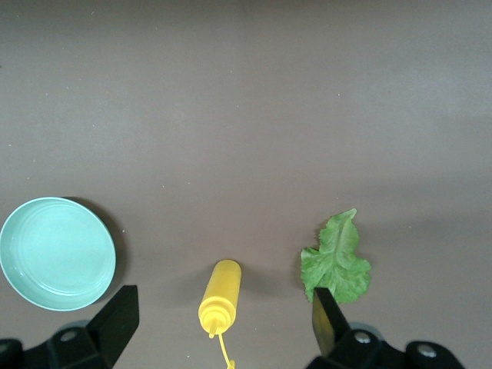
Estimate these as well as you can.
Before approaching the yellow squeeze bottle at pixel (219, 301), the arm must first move 0.023 meters left and 0.109 meters down.
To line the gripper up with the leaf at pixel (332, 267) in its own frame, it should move 0.153 meters right and 0.111 meters down.
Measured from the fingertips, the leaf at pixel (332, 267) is 0.365 meters away.
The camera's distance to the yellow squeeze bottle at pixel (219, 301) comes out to 0.372 meters.
